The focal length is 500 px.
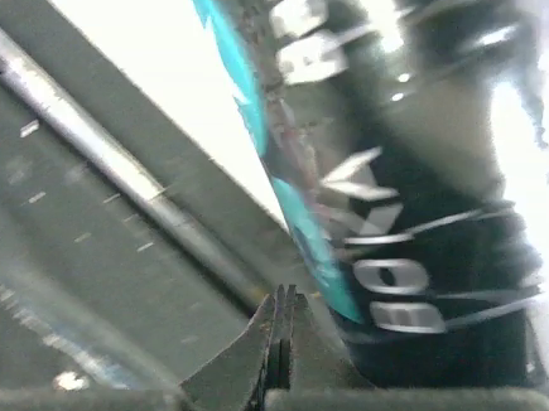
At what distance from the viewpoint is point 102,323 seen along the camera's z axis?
0.571ft

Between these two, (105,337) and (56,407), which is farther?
(105,337)

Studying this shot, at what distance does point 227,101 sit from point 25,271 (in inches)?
3.89

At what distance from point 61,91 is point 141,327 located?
0.08 m

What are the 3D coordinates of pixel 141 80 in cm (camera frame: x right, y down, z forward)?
(-3.4, -3.2, 13.3)

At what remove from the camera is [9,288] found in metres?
0.18

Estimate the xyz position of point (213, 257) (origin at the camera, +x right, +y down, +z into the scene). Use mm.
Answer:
(-19, 16, 155)

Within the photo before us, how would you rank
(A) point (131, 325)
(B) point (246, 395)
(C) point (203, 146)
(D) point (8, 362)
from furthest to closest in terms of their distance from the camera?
(D) point (8, 362) > (A) point (131, 325) > (C) point (203, 146) > (B) point (246, 395)

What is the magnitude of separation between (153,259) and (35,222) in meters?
0.04

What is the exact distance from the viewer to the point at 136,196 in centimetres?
15.3

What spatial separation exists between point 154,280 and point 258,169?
5.6cm

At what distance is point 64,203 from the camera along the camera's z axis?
15.9 cm

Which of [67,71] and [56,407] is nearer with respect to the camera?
[56,407]

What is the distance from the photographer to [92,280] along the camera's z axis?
16.8cm

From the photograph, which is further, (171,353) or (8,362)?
(8,362)

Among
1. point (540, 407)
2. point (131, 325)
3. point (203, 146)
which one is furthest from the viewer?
point (131, 325)

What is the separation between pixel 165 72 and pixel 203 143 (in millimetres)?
20

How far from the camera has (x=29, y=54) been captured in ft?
0.47

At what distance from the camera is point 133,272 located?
16.2cm

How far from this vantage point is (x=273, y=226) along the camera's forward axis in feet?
0.47

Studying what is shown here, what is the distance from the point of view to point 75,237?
163 mm

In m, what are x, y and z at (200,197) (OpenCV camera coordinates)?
(-0.022, -0.002, 0.148)
